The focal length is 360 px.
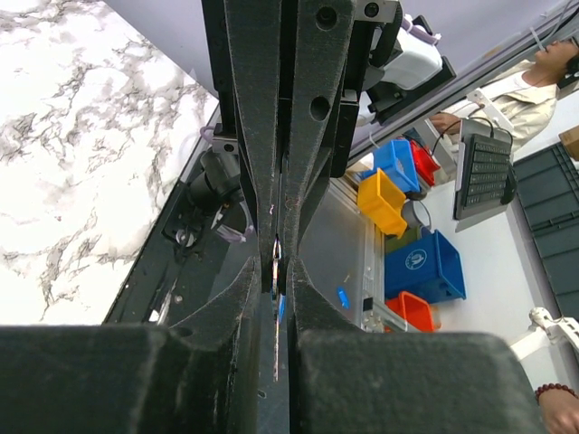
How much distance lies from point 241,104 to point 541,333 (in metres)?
1.05

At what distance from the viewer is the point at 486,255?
93.76 inches

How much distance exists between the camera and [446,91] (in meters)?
0.68

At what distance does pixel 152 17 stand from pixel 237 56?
2.240 ft

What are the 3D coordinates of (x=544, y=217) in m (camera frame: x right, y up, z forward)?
(1.557, 0.024, 2.164)

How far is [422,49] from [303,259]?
455mm

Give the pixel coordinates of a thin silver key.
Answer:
(276, 337)

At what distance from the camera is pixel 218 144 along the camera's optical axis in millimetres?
205

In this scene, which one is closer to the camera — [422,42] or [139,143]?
[422,42]

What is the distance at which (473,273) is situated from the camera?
238.1cm

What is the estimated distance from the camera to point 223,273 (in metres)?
0.59

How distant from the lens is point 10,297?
0.38 m

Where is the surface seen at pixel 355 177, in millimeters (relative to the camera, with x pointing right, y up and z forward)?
(193, 131, 1066)

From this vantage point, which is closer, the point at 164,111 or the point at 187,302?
the point at 187,302

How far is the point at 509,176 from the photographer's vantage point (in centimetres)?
83.7

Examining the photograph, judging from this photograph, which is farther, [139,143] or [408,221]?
[408,221]

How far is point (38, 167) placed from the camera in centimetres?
45.2

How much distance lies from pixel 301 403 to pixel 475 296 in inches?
102.28
